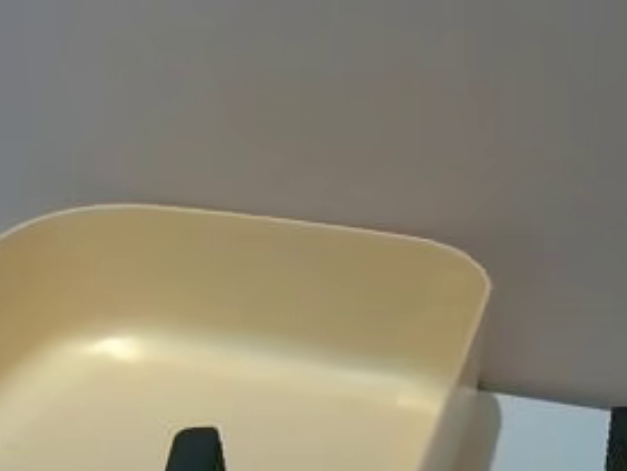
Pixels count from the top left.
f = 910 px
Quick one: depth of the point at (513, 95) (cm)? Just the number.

41.1

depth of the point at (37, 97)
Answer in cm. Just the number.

50.2

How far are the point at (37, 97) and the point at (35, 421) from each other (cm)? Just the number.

17.3

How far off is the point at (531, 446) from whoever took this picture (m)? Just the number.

0.414

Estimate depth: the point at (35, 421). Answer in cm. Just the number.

45.5

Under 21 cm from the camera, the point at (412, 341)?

no

